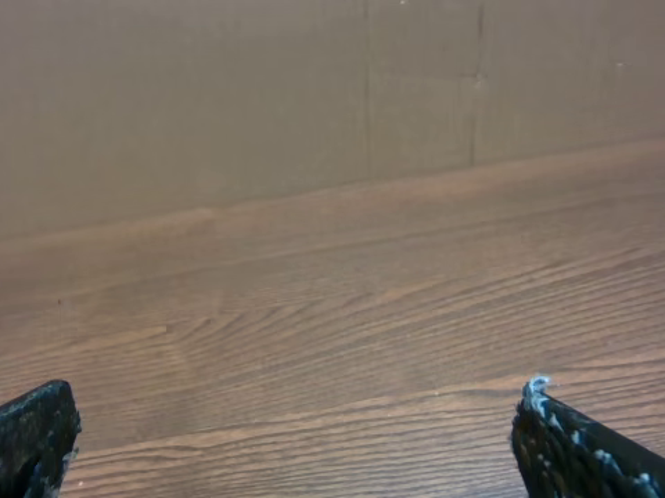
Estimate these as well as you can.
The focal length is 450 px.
distance from camera to the spot at pixel (317,371)?
Answer: 13.1 inches
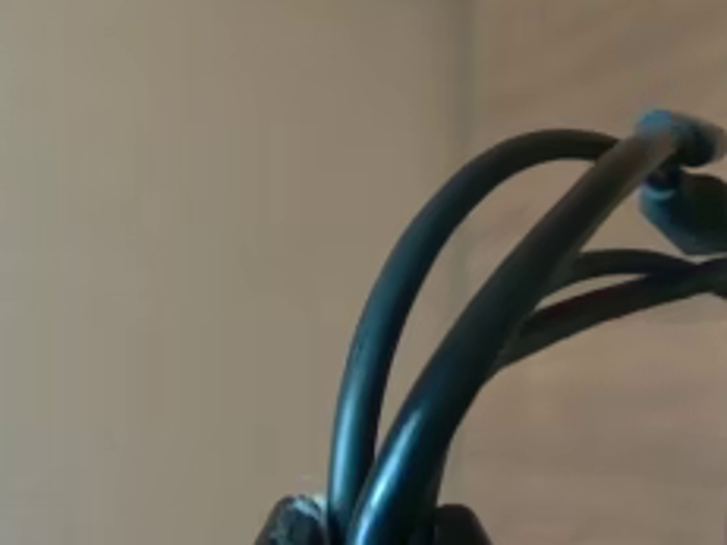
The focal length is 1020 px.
distance from camera to the spot at pixel (247,329)?
Answer: 37.7 inches
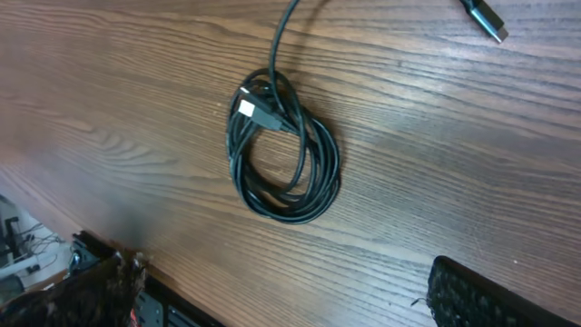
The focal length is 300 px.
distance from camera to the spot at pixel (452,221)?
Answer: 8.8 inches
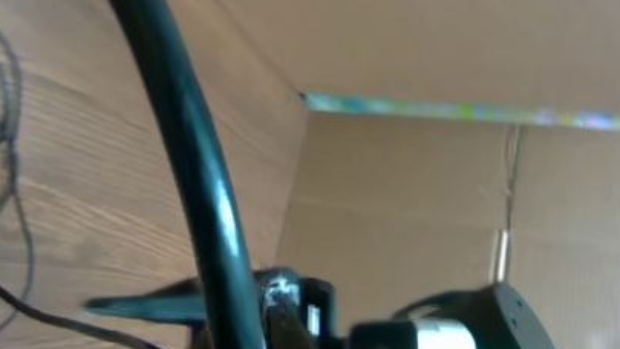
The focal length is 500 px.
distance from camera to the spot at pixel (156,178)?
Answer: 27.8 inches
